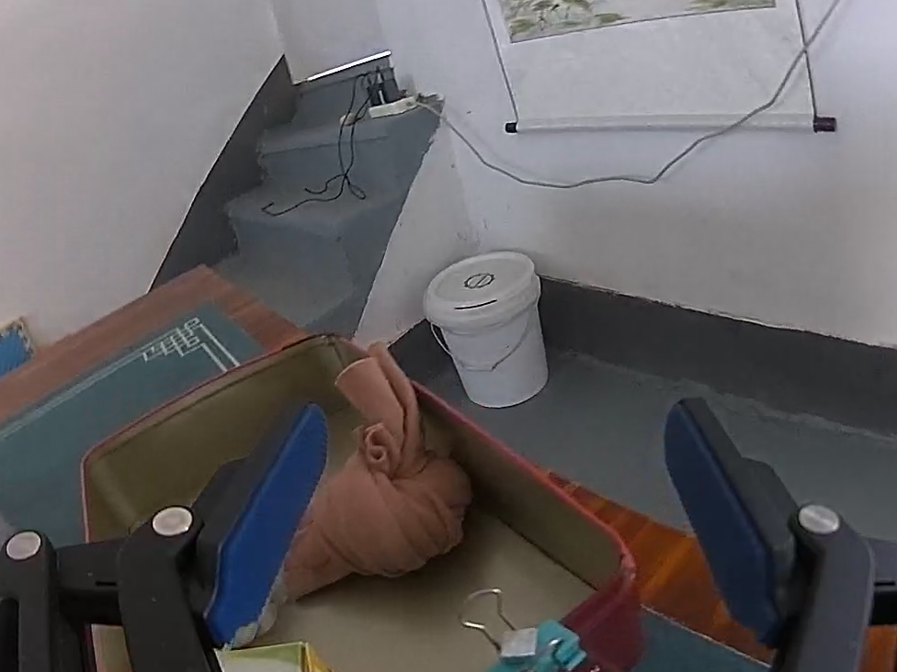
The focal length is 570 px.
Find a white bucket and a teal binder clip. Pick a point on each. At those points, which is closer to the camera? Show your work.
White bucket: at (482, 299), depth ≈ 140.2 cm
Teal binder clip: at (533, 656), depth ≈ 11.4 cm
Depths: 11.4 < 140.2
Closer: teal binder clip
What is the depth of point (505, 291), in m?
1.40
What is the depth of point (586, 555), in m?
0.17
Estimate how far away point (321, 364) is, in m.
0.32
